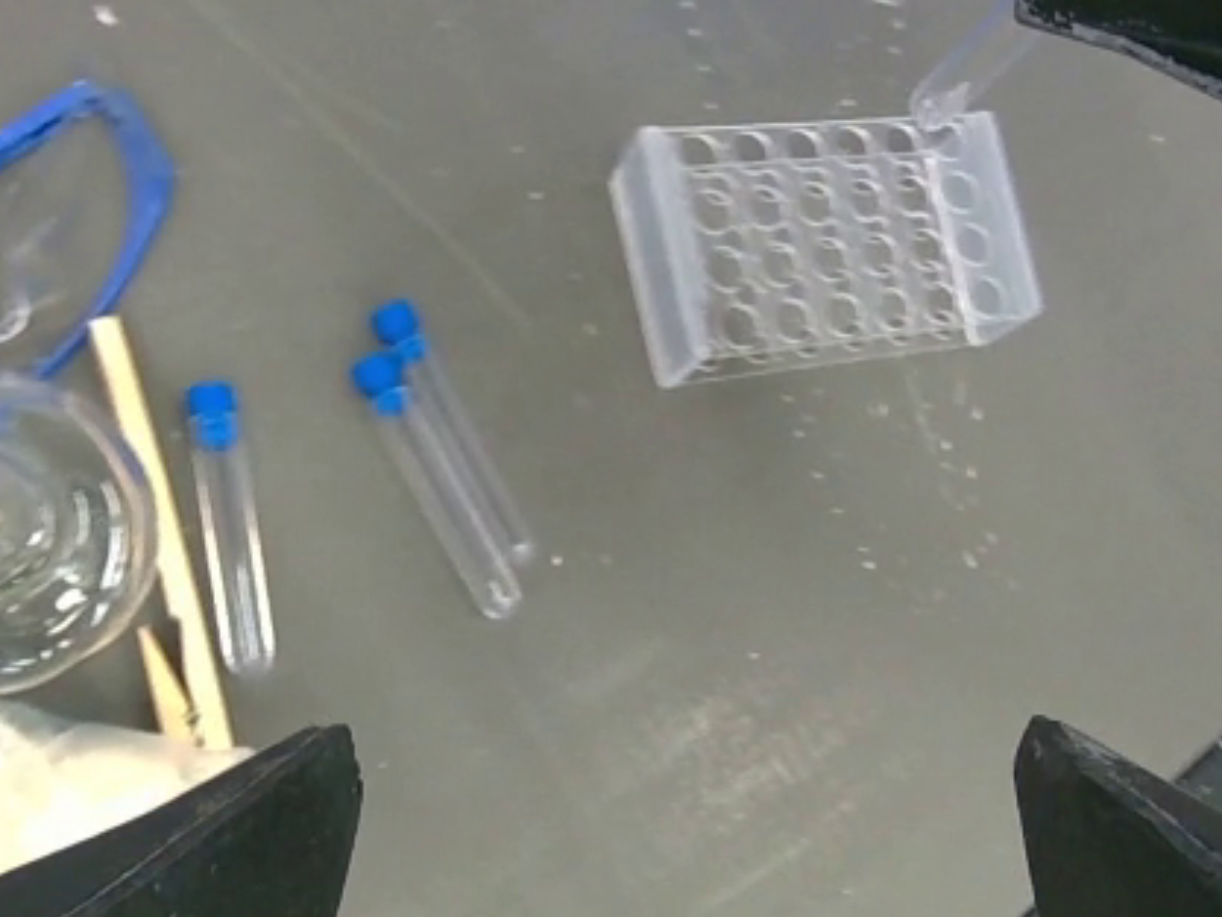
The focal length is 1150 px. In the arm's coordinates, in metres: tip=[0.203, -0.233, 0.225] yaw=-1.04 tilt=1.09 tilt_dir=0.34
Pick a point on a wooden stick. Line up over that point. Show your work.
Wooden stick: at (206, 722)
Where the gripper would land: (451, 794)
Gap right in the image ≈ -0.069 m
Gap up in the image ≈ 0.019 m
Image right, in the arm's axes = (cos(yaw), sin(yaw)) = (cos(-1.04), sin(-1.04)) = (0.506, -0.862)
Image up, in the arm's axes = (-sin(yaw), cos(yaw)) = (0.862, 0.506)
Move = gap right × image right + gap up × image up = -0.069 × (0.506, -0.862) + 0.019 × (0.862, 0.506) = (-0.019, 0.069) m
Goal = tip + move = (0.203, -0.233) + (-0.019, 0.069) = (0.184, -0.164) m
Distance to move = √((-0.019)² + 0.069²) = 0.072 m
Lined up to begin with (within 0.02 m)? 0.072 ≥ 0.02, so no
